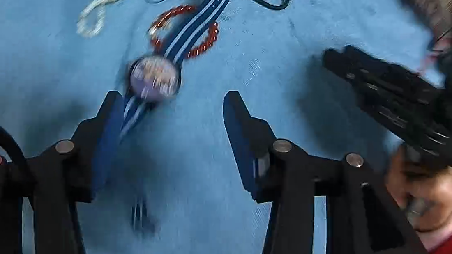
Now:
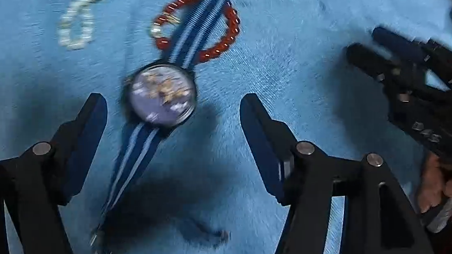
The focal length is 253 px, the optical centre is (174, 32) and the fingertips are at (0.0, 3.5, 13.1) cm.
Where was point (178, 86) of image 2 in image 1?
[167, 74]
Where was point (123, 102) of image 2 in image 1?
[122, 81]
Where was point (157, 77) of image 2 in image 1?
[152, 65]
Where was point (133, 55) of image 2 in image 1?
[133, 48]
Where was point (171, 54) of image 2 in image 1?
[165, 50]
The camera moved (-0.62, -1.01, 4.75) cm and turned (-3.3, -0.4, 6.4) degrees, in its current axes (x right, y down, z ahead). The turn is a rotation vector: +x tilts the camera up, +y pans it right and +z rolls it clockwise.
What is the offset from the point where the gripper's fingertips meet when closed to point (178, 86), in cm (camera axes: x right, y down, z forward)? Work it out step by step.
Same point in image 1: (167, 74)
Lens distortion: small
Corrected for the turn = (167, 74) rotated by (3.3, 0.4, -6.4) degrees = (173, 60)
Disparity in y = 60 - 86 = -26 px
Pixels from centre = 60 - 32 = 28 px
Depth = (focal length × move down - pixels from centre × move ahead) / disparity = (253 × (-1.01) - 28 × 4.75) / (-26) = (-255.53 - 133) / (-26) = -388.53 / (-26) = 14.9 cm
Right of the camera = (x - centre x) × depth / focal length = (178 - 174) × 14.9 / 253 = 0.2 cm
Down from the camera = (y - centre y) × depth / focal length = (86 - 32) × 14.9 / 253 = 3.2 cm
Offset = (right, down, depth) - fingertips = (0.2, 3.2, 14.9) - (0.0, 3.5, 13.1) = (0.2, -0.3, 1.8) cm
Between the fingers? no
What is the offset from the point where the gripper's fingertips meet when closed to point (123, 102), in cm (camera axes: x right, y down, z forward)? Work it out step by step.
Same point in image 1: (122, 81)
Lens distortion: small
Corrected for the turn = (122, 81) rotated by (3.3, 0.4, -6.4) degrees = (129, 71)
Disparity in y = 71 - 102 = -31 px
Pixels from centre = 71 - 32 = 39 px
Depth = (focal length × move down - pixels from centre × move ahead) / disparity = (253 × (-1.01) - 39 × 4.75) / (-31) = (-255.53 - 185.25) / (-31) = -440.78 / (-31) = 14.2 cm
Right of the camera ≈ -3.0 cm
Down from the camera ≈ 4.1 cm
Offset = (right, down, depth) - fingertips = (-3.0, 4.1, 14.2) - (0.0, 3.5, 13.1) = (-3.0, 0.6, 1.1) cm
Between the fingers? maybe
